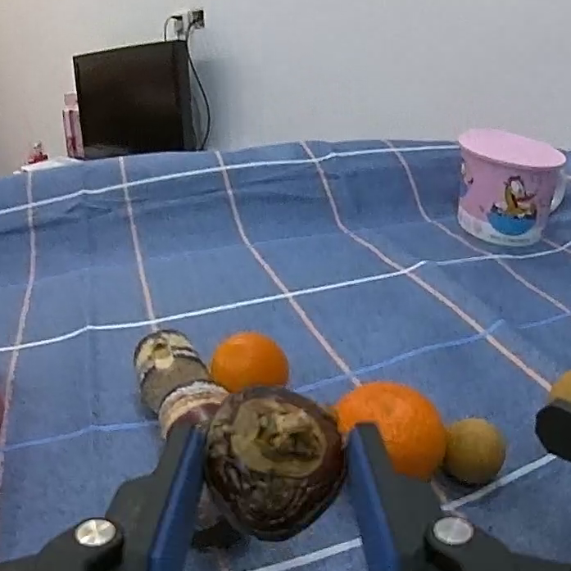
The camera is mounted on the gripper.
left or right: which way does the pink tin at x=509, y=173 go to reach the orange at x=413, y=432?
left
is a 0.7 in opening between the fingers too small for the purple-brown fruit at x=277, y=465? Write 1 for yes and 0 for no.
1
Which way in the image, up or down, should the robot move the purple-brown fruit at x=277, y=465 to put it at the pink tin at x=509, y=173?
up
Moving the purple-brown fruit at x=277, y=465 toward the pink tin at x=509, y=173: is that a move to the left or to the right in this view?
right
If the robot picked up the orange at x=413, y=432 and carried it to the pink tin at x=509, y=173, would that object end up farther from the camera or closer to it than where it started?
farther
